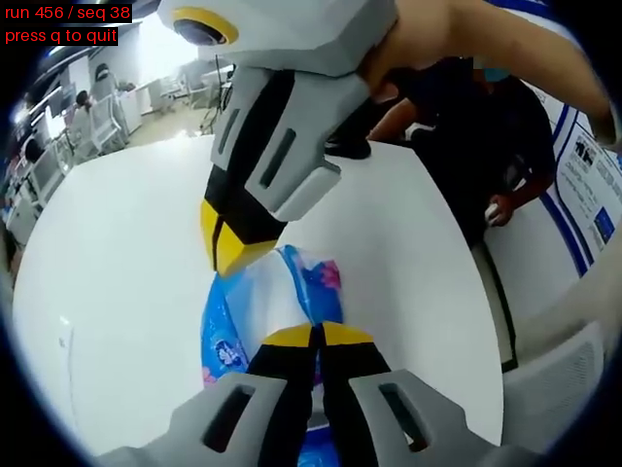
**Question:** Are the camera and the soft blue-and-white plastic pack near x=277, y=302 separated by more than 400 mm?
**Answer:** Nope

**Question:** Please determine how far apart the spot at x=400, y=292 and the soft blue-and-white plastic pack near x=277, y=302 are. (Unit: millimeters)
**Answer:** 126

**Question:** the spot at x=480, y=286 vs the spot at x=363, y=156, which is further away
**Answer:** spot at x=363, y=156

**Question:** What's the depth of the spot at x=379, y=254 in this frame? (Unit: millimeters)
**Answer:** 225

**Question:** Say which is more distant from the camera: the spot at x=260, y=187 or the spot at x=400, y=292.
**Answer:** spot at x=400, y=292

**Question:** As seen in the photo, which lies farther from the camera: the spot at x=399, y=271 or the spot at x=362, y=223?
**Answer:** spot at x=362, y=223

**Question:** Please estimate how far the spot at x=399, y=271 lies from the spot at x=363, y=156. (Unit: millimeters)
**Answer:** 229

